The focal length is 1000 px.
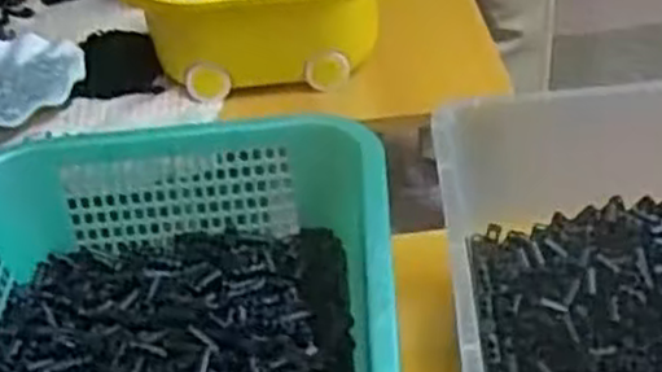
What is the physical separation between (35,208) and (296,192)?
18.7cm

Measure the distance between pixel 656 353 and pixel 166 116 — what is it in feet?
1.794

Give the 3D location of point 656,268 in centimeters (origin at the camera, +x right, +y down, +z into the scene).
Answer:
(19.7, 5.0, 59.4)

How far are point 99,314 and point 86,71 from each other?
0.384 meters

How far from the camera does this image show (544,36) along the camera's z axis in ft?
4.398

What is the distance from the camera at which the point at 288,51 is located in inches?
37.07

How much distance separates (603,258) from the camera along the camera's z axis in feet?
1.993

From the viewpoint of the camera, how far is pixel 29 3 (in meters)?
1.162

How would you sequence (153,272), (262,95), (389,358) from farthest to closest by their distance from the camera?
(262,95), (153,272), (389,358)

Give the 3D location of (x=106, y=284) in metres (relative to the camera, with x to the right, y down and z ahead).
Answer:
(-0.157, 0.070, 0.709)

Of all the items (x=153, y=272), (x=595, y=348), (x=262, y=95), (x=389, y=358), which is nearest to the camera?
(x=389, y=358)

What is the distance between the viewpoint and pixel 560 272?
607mm

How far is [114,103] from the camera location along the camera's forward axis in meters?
0.962

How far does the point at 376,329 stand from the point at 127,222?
0.966 ft

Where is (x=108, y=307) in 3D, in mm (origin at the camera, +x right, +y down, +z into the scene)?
(-149, 82, 672)

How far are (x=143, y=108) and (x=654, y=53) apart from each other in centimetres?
134.9

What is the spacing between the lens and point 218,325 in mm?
612

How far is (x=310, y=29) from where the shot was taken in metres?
0.933

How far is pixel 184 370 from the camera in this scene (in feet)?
1.879

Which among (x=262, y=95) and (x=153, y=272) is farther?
(x=262, y=95)

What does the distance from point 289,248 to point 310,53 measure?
0.909 feet

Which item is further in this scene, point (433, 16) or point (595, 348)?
point (433, 16)

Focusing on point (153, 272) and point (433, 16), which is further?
point (433, 16)
